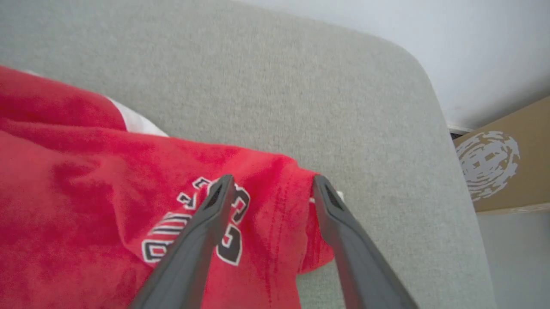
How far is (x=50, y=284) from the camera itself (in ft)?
0.305

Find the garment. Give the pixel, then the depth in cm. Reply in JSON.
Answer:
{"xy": [85, 192], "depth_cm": 10.8}

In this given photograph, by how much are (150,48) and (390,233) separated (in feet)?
0.872

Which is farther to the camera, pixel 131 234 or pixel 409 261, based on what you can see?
pixel 409 261

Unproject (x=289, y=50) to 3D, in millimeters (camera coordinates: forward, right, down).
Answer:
(234, 18, -115)

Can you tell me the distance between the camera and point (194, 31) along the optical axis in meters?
0.211

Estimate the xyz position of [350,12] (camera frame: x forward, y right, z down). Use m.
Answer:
(0.360, 0.135, -0.246)

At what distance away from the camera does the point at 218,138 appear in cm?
16.7

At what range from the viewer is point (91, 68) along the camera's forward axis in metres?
0.165

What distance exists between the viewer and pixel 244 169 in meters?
0.130

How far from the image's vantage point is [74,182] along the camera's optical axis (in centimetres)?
10.7

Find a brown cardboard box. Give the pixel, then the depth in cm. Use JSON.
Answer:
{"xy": [503, 159], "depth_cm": 53.0}

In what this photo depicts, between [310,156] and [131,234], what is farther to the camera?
[310,156]

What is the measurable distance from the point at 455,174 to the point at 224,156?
10.06 inches

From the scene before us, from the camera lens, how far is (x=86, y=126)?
12.5 cm

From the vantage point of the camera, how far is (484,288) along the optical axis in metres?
0.183

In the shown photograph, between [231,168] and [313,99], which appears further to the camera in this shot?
[313,99]

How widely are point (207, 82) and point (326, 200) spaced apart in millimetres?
150
